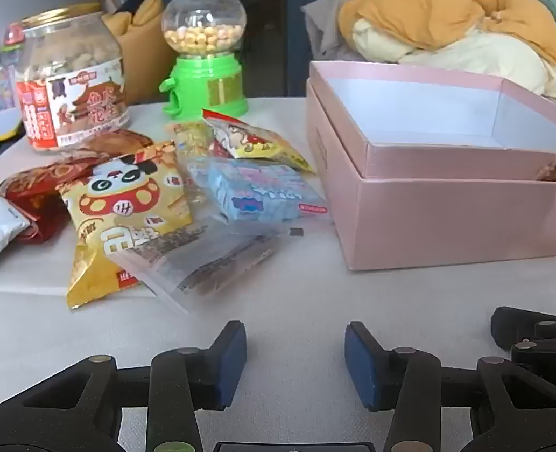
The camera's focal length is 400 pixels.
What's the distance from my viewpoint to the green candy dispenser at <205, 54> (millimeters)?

Approx. 373 millimeters

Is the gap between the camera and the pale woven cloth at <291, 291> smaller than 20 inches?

Yes

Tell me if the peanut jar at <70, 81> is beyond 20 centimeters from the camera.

Yes

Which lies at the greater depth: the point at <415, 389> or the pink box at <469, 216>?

The pink box at <469, 216>

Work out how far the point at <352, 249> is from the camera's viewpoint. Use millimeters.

Approx. 194 millimeters

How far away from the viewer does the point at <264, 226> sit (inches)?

Approx. 8 inches

